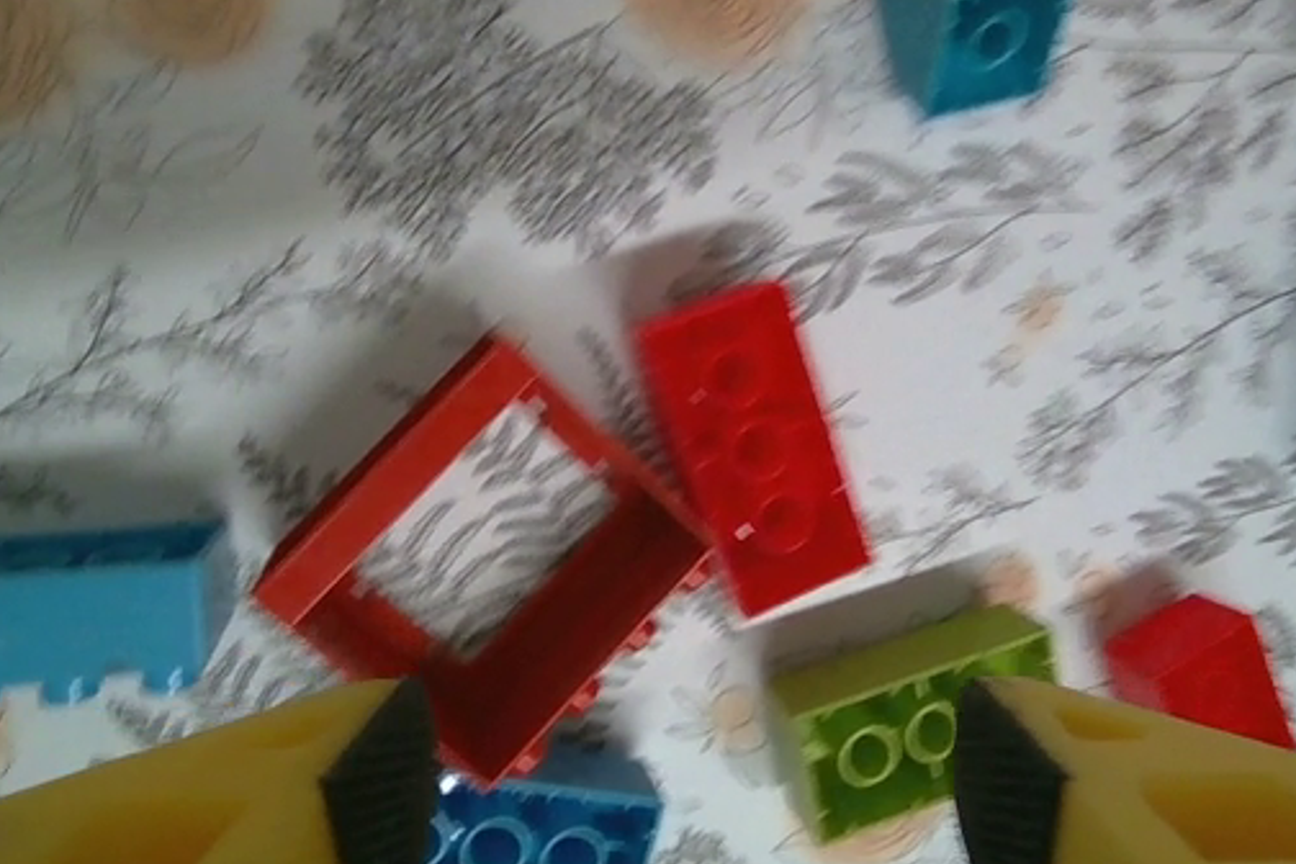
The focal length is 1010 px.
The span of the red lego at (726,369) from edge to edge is 1.2 in.
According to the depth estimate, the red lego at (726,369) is 8.0 in from the camera.
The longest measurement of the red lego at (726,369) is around 2.5 in.
